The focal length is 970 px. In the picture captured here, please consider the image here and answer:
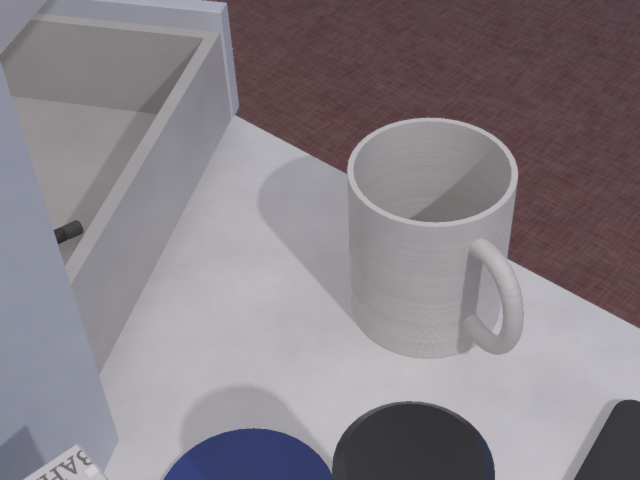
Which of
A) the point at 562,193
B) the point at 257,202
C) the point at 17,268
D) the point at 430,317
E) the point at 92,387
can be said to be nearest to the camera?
the point at 17,268

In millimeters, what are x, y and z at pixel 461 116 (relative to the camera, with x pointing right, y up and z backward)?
(301, 263, -2062)

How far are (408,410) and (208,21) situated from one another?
0.351 m

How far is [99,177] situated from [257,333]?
6.25 inches

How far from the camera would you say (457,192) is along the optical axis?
0.534m

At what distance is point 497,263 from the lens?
0.448 m

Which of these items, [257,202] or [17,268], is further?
[257,202]

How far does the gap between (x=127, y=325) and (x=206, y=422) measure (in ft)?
0.273

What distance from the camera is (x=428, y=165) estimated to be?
0.527 m

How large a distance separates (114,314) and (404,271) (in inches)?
6.10

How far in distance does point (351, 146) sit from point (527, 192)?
1.224 ft

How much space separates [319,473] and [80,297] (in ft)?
0.466

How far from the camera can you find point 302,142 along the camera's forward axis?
2018 mm

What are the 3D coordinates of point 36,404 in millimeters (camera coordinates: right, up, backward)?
(-115, -67, -393)

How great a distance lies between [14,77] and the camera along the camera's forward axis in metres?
0.665

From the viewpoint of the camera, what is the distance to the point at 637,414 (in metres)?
0.474

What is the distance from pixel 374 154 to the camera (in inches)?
19.96

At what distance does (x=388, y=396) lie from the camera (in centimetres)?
49.8

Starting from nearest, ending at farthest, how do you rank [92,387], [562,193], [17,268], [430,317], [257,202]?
[17,268], [92,387], [430,317], [257,202], [562,193]

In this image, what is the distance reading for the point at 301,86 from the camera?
2164 mm

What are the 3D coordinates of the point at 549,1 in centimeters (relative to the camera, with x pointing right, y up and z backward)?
(56.4, 58.7, -238.4)

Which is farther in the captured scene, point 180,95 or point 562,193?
point 562,193

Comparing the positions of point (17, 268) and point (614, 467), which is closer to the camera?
point (17, 268)
